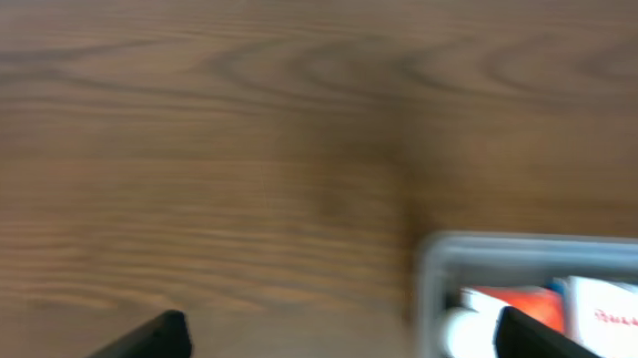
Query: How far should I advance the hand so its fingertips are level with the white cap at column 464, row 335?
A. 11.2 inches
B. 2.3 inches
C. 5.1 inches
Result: C.
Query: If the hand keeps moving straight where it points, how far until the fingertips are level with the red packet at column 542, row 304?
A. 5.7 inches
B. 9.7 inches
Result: A.
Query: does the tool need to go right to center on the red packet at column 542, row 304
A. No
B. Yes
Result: B.
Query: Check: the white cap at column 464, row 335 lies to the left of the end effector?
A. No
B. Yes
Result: A.
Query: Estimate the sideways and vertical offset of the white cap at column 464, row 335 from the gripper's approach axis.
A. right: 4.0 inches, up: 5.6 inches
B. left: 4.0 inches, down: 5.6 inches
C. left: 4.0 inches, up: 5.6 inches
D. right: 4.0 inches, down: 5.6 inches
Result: D.
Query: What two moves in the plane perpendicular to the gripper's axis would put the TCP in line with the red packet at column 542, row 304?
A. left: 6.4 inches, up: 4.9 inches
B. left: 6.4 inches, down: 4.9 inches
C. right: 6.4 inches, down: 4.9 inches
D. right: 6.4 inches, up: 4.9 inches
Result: C.
